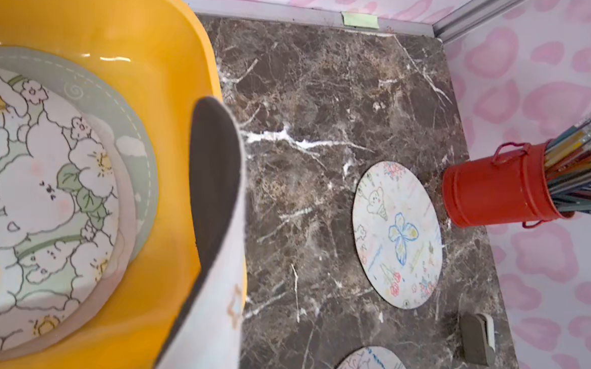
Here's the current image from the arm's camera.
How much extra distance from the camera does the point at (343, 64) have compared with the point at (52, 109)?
0.258 metres.
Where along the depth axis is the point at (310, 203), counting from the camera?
0.393 metres.
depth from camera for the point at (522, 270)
0.676 metres.
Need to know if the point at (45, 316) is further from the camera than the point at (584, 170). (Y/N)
N.
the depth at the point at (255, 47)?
0.381 metres.
